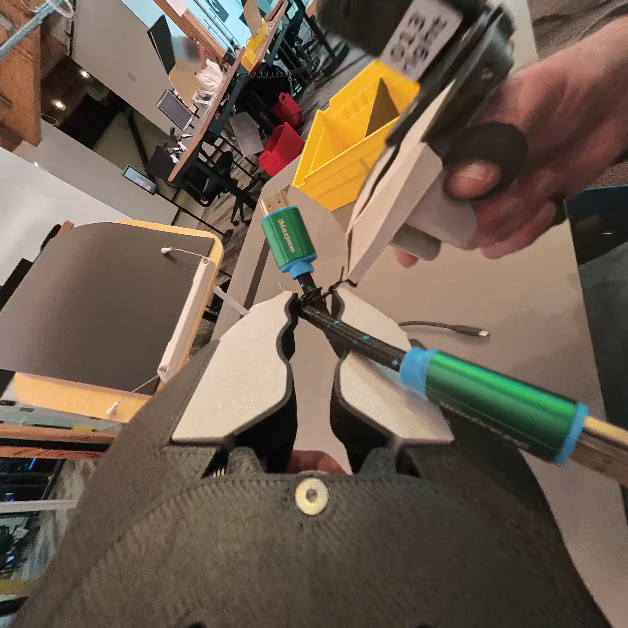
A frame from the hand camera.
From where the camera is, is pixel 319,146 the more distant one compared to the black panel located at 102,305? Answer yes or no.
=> Yes.
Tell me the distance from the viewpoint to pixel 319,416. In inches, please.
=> 14.8 in.
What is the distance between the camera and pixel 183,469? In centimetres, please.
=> 5.7 cm.
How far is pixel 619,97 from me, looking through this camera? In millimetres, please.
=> 133 mm.
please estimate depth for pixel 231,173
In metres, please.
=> 4.479 m.
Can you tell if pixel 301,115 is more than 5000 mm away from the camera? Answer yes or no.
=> No.
